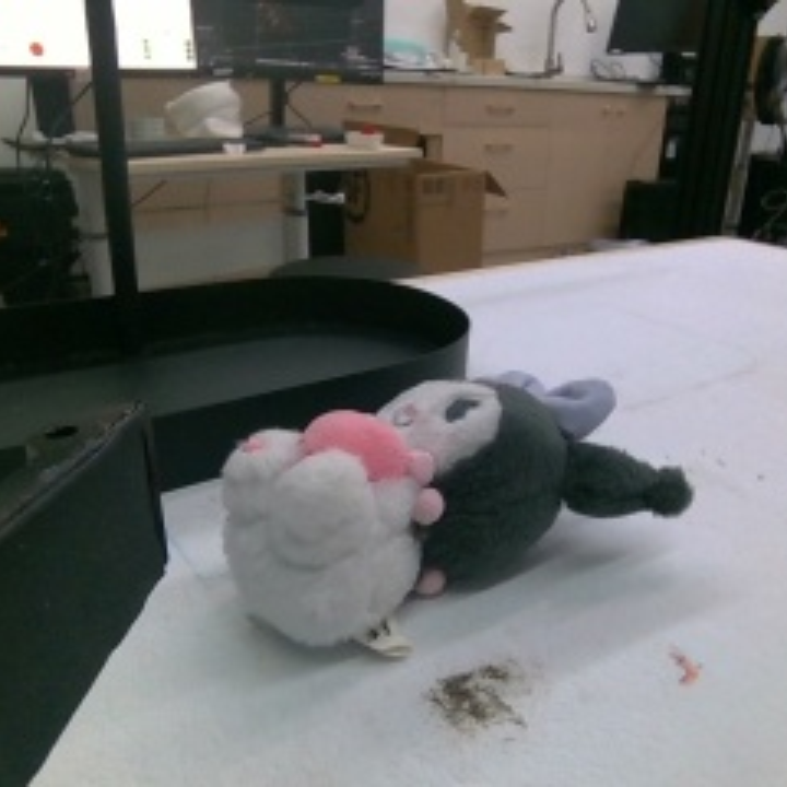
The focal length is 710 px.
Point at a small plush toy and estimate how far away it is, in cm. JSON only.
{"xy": [326, 496], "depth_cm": 16.6}
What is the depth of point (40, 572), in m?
0.066
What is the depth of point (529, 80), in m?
2.877
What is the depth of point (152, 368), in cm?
35.7
